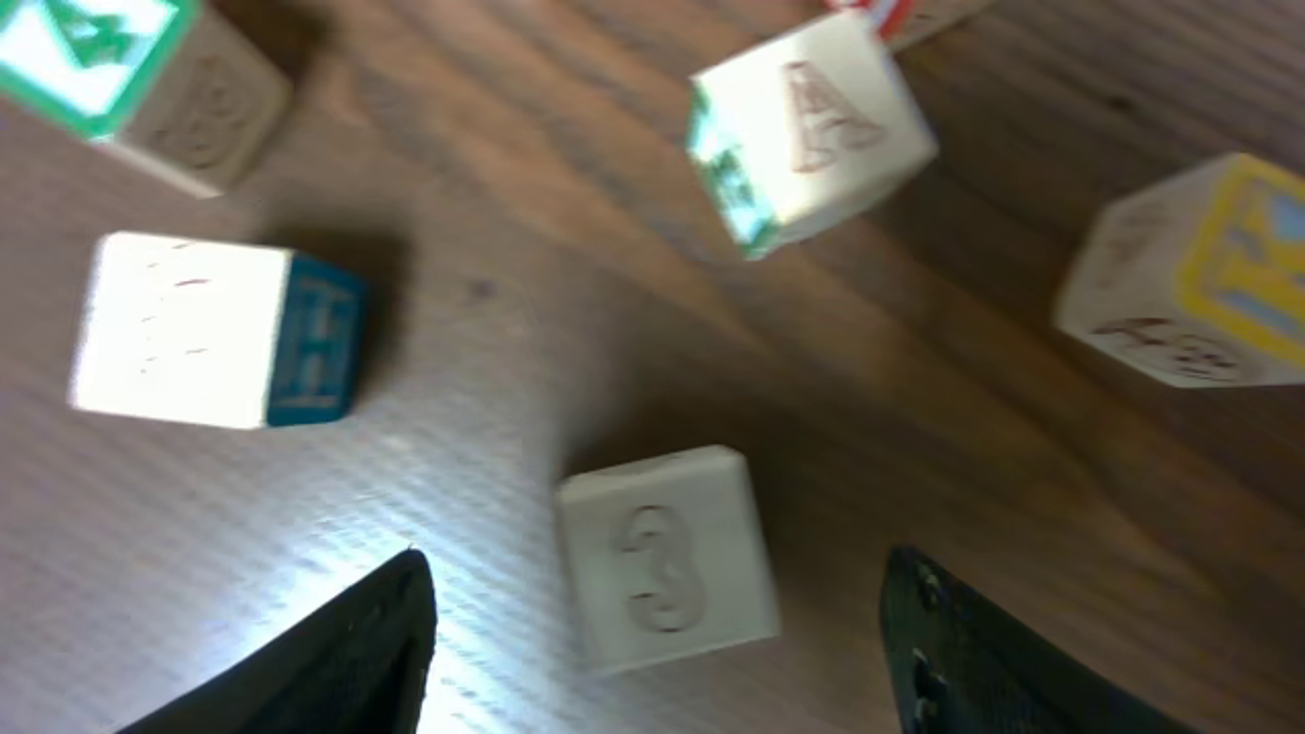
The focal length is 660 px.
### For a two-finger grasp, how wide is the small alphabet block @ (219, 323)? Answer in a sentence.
The small alphabet block @ (219, 323) is roughly 2.9 centimetres across.

